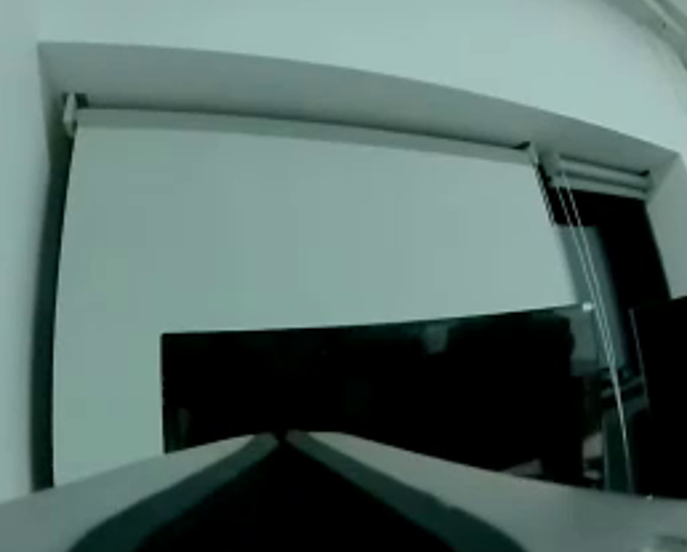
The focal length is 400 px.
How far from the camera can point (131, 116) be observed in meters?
0.73

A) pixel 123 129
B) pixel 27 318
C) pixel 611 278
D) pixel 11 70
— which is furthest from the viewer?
pixel 611 278

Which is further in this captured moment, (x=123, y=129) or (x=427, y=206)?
(x=427, y=206)

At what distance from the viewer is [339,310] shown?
805 millimetres

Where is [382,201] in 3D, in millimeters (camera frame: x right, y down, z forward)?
(90, -170, 918)

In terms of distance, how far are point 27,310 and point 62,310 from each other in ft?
0.30

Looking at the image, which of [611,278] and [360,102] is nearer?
[360,102]

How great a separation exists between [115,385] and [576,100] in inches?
57.37

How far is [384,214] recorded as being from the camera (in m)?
0.91

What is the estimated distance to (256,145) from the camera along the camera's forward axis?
828mm

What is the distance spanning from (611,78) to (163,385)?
1793 millimetres

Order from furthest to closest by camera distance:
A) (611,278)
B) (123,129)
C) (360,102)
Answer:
(611,278), (360,102), (123,129)

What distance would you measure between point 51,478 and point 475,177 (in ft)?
4.01

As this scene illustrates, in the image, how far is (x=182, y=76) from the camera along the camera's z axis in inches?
27.90

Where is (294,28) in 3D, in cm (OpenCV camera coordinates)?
(-9.1, -53.7, 77.5)

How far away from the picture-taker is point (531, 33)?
1.20m

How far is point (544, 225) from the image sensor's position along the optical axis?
44.69 inches

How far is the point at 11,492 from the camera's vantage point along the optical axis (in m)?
0.46

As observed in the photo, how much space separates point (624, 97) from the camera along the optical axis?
1353 mm

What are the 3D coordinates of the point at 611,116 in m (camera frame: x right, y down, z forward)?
(0.933, -0.520, 1.236)

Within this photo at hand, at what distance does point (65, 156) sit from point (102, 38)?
29.1 cm

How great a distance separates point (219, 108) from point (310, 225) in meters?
0.34

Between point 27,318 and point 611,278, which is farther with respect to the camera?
point 611,278
